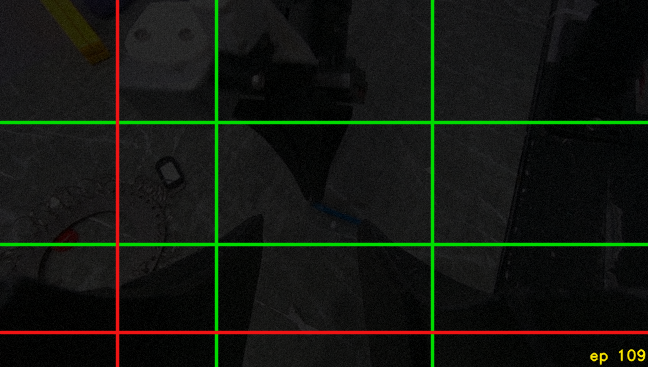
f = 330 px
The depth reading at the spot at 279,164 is 13.3 inches.
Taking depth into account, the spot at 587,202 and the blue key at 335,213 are 8.2 inches apart.
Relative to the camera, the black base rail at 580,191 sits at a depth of 10.9 inches.
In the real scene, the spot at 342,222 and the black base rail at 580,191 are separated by 8.0 inches, point to point.
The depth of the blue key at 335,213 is 11.5 inches.
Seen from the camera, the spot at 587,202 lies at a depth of 10.7 inches.
